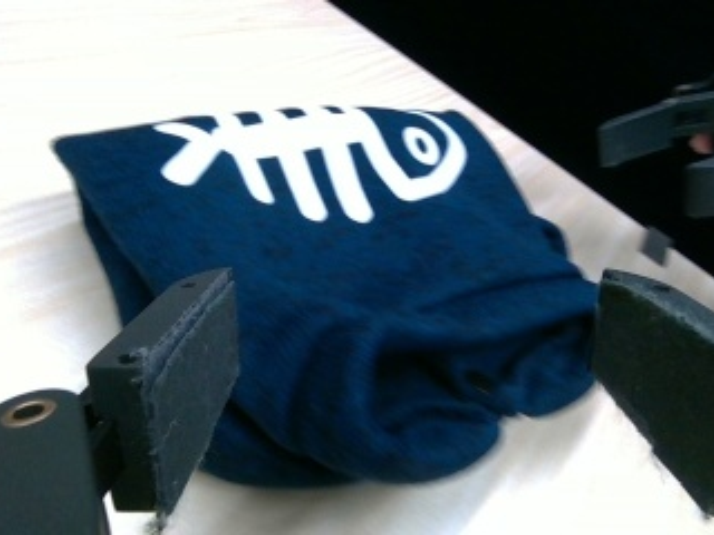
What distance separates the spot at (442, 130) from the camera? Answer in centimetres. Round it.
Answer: 24
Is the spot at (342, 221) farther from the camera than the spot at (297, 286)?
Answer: yes
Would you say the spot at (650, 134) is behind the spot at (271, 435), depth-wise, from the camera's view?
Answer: yes
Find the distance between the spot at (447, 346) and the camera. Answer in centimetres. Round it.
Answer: 15
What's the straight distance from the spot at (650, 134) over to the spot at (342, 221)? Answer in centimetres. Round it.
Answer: 19
